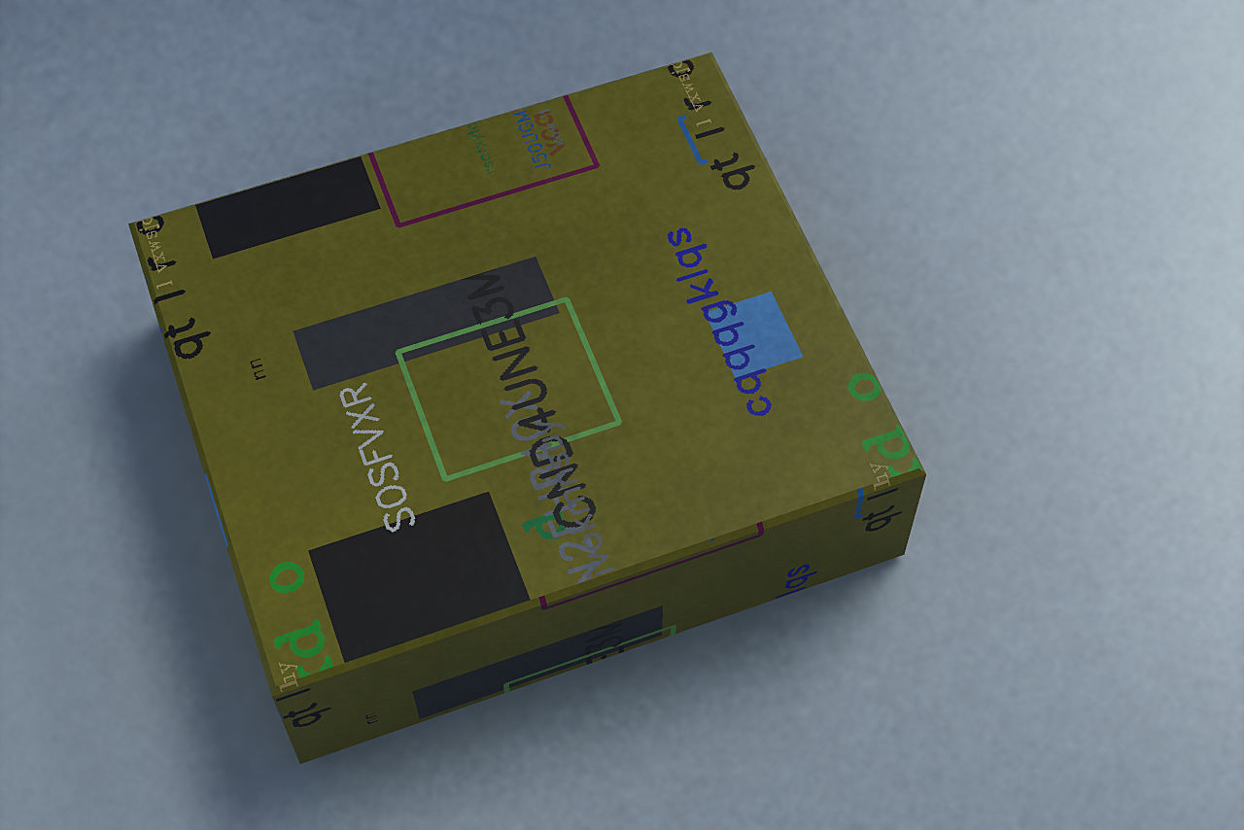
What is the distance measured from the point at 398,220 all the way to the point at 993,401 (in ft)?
0.295

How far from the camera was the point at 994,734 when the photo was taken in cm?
26.5

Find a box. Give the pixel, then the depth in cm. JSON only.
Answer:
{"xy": [520, 400], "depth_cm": 26.1}

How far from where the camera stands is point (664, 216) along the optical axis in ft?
0.904

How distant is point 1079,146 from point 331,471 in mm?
133

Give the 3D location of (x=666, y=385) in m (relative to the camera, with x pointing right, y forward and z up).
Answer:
(0.006, 0.262, 0.004)

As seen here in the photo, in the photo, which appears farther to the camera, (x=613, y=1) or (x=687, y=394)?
(x=613, y=1)

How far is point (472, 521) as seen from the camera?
252 millimetres

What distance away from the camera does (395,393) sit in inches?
10.30

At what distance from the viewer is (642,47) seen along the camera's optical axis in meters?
0.323

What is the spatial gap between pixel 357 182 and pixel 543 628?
0.070 m

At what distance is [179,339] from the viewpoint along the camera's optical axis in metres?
0.266

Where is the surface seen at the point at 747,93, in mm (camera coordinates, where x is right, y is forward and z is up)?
(20, 319, 51)

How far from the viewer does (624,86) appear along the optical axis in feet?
0.942

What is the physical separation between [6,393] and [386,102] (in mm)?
75

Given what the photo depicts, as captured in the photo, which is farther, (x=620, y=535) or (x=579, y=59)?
(x=579, y=59)

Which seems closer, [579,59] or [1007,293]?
[1007,293]

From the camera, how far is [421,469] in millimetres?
256
